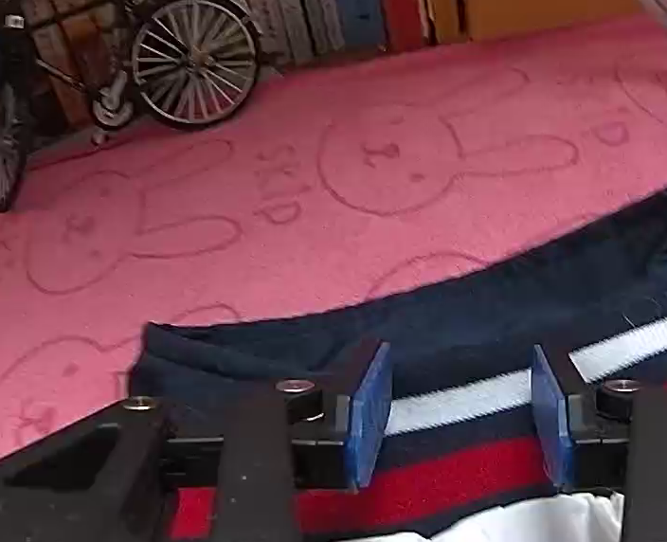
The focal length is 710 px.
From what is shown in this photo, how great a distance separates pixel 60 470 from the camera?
0.086 meters

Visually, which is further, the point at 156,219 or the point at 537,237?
the point at 156,219

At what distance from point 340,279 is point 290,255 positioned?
0.024 meters

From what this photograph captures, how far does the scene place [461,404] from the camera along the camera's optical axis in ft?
0.521

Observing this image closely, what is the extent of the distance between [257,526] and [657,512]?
0.043 meters

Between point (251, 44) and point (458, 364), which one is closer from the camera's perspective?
point (458, 364)

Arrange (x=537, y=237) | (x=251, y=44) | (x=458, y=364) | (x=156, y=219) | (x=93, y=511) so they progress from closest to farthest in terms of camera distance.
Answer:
(x=93, y=511) < (x=458, y=364) < (x=537, y=237) < (x=156, y=219) < (x=251, y=44)

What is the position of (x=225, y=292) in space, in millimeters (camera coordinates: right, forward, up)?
(-38, 246, -8)

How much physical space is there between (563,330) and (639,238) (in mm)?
40

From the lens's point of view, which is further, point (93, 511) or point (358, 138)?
point (358, 138)

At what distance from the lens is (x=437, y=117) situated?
0.953 feet

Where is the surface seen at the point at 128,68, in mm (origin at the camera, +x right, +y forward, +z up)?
(-98, 312, 90)

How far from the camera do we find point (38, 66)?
31.6 centimetres

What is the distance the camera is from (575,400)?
0.350ft

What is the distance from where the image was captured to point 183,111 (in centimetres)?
32.2

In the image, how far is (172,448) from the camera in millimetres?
97

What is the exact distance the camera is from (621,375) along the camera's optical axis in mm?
149

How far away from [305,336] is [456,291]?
0.151ft

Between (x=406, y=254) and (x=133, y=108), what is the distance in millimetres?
161

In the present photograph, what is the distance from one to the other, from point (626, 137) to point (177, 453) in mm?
222

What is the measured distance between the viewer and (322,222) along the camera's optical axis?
0.856 ft

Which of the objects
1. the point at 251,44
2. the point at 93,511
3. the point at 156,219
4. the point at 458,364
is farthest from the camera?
the point at 251,44

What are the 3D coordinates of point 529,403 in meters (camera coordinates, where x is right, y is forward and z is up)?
(0.043, 0.153, -0.030)
